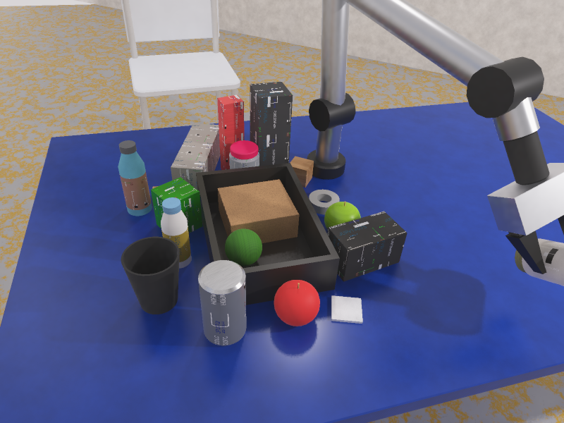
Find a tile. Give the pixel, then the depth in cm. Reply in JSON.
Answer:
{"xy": [346, 309], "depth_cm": 73.3}

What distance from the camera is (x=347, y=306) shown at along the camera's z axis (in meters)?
0.739

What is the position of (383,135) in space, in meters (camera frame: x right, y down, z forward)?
(0.280, -0.211, 1.233)

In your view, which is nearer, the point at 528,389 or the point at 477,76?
the point at 477,76

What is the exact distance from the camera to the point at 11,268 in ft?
5.285

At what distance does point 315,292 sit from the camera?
69.1 centimetres

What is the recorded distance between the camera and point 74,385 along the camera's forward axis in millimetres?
614

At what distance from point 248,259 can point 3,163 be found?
6.282 feet

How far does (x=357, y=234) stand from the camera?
0.779 meters

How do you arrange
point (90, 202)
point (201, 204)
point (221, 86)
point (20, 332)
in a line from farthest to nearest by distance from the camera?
point (221, 86)
point (90, 202)
point (201, 204)
point (20, 332)

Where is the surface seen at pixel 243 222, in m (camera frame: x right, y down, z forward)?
(-0.070, 0.020, 0.813)

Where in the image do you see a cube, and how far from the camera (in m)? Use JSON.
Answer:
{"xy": [302, 169], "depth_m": 0.990}

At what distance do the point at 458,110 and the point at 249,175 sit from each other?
798 millimetres

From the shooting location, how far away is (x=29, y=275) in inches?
30.36

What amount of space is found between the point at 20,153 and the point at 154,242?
190.9cm

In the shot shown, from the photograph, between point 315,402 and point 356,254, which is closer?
point 315,402

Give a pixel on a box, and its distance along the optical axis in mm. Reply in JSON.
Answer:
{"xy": [271, 121], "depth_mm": 946}

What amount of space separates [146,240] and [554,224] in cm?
82.6

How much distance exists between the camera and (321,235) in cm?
77.0

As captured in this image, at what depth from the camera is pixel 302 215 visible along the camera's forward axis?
868 millimetres

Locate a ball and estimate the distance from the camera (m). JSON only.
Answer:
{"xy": [243, 247], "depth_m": 0.763}
